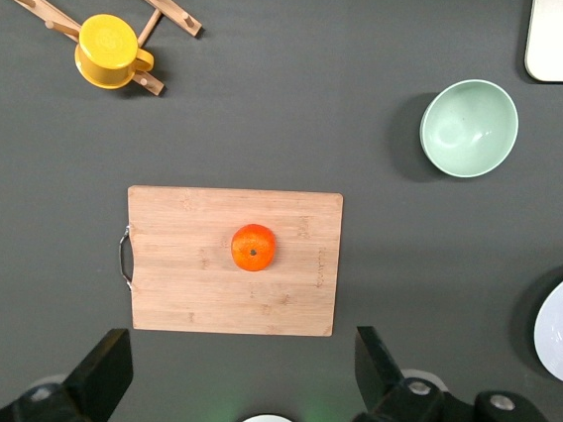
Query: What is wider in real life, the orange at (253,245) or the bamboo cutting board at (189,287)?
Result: The bamboo cutting board.
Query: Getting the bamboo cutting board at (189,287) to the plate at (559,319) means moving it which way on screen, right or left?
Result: Right.
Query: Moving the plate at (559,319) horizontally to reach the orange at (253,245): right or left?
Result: Left.
